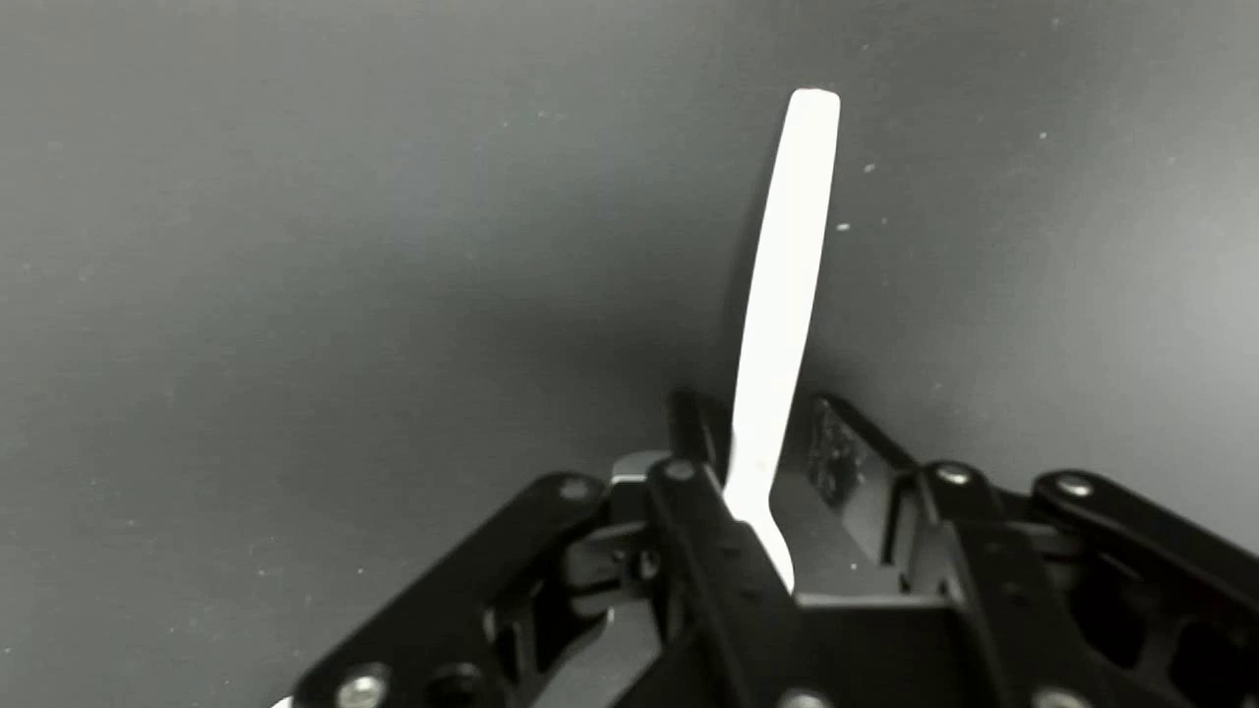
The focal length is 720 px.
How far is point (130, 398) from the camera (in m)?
0.186
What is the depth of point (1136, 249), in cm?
15.6
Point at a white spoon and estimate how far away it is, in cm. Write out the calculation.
Location: (787, 257)
Edge pixels: (742, 334), (806, 340)
Apparent span = sqrt((806 - 742)^2 + (340 - 334)^2) = 64 px
True span: about 1.4 cm
Depth = focal length * true span / apparent span = 720 * 1.4 / 64 = 15.7 cm
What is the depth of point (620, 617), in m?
0.197
